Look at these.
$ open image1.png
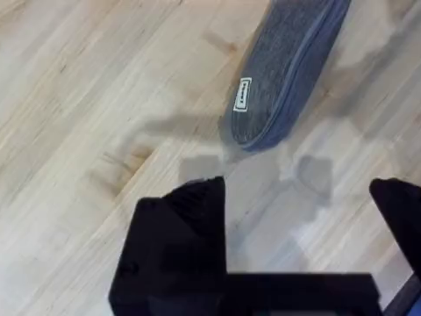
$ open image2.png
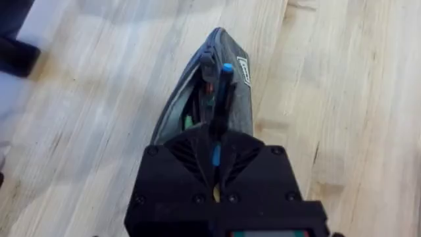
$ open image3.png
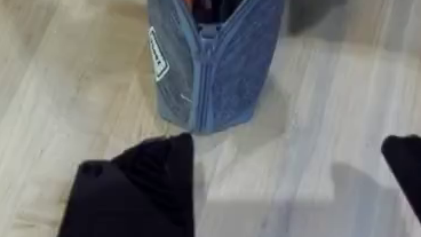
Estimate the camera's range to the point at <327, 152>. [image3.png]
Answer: Approximately 325mm
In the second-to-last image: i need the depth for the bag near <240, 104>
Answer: Approximately 260mm
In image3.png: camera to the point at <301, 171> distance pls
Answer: Approximately 322mm
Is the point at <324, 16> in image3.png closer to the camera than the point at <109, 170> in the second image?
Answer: No
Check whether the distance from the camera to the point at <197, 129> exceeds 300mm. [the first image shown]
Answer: Yes
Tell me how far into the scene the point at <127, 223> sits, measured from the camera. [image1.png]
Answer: Approximately 396mm
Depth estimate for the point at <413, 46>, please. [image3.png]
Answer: Approximately 348mm
